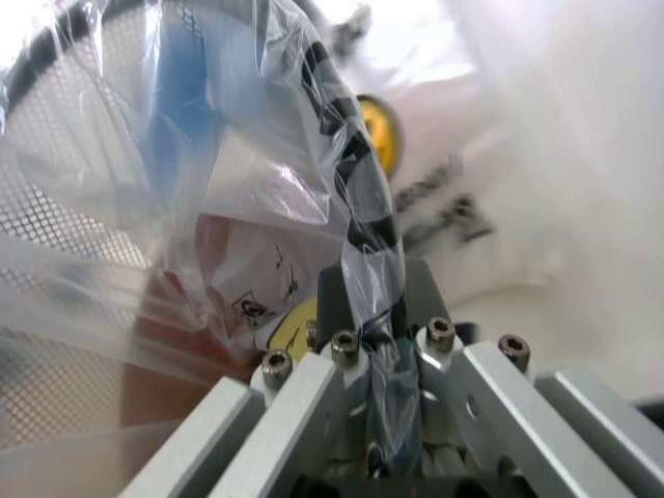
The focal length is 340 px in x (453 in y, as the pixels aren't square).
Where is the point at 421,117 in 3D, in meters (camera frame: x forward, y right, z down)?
(0.347, 0.096, -0.103)

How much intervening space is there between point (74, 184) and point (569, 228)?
0.40m

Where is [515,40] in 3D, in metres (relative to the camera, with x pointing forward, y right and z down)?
(0.303, 0.170, -0.143)

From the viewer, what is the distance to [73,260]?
17.4 centimetres

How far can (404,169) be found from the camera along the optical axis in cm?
37.9

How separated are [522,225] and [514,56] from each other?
4.88 inches

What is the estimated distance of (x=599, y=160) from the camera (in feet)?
1.00

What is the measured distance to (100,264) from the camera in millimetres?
180

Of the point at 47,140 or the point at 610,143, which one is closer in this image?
the point at 47,140

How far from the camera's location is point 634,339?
346mm

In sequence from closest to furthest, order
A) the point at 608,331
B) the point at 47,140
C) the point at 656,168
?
the point at 47,140 → the point at 656,168 → the point at 608,331

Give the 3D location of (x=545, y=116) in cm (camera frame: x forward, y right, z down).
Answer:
(31.3, 20.3, -9.4)

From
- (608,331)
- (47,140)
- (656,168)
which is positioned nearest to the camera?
(47,140)

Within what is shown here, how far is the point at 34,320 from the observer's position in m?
0.17

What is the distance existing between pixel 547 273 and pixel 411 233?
14.6 centimetres

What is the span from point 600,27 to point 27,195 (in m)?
0.41

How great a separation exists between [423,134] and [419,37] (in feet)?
0.23

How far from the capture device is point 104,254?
0.18 m

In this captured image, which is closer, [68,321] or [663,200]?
[68,321]

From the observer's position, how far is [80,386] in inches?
6.95

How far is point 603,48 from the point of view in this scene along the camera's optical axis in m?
0.28

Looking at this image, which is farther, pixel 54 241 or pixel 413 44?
pixel 413 44

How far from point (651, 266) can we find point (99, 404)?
0.46m
